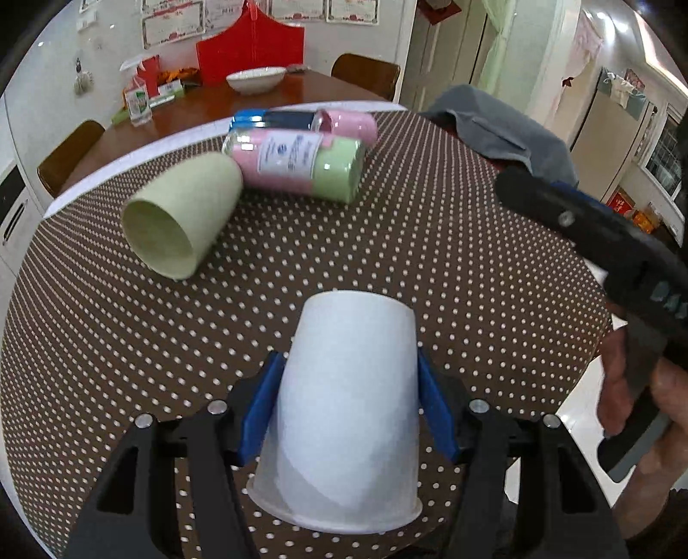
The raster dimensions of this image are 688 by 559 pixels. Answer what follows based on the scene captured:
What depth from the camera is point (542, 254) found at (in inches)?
9.92

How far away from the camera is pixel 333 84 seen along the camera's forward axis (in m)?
0.61

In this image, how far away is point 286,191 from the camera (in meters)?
0.24

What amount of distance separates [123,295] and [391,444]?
0.793 ft

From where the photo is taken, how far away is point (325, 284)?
0.660 feet

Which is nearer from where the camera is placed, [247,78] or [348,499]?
[348,499]

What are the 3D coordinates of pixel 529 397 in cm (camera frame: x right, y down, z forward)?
(14.3, 8.5, 15.6)

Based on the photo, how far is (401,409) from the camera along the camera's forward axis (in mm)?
88

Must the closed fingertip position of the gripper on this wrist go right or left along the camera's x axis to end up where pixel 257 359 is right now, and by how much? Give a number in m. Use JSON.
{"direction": "left", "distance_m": 0.058}

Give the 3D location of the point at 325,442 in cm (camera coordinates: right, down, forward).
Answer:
(-0.7, 4.9, 7.4)

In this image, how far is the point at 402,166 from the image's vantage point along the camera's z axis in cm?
31.5

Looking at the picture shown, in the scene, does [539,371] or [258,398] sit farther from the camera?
[539,371]

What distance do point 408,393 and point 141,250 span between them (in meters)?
0.23

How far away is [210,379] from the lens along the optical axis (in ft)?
0.49

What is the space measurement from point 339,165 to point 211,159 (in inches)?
4.43

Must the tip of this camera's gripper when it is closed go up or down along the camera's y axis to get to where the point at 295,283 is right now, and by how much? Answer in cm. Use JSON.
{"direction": "up", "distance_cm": 3.9}

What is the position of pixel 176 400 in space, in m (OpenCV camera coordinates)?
(-0.113, 0.075, 0.138)

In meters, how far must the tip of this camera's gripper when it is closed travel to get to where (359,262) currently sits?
0.10

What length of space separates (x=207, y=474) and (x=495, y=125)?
2.624 feet

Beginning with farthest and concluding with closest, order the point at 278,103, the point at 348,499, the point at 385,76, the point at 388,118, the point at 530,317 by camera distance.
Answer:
the point at 385,76 → the point at 278,103 → the point at 388,118 → the point at 530,317 → the point at 348,499

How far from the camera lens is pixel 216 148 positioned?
32.3cm

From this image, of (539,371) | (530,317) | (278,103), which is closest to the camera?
(539,371)

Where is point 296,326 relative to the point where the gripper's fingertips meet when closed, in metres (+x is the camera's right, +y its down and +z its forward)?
(-0.034, -0.009, 0.049)

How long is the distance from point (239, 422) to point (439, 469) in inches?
5.14

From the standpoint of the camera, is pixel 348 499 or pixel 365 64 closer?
pixel 348 499

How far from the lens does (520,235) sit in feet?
0.87

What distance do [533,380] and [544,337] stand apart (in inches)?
1.91
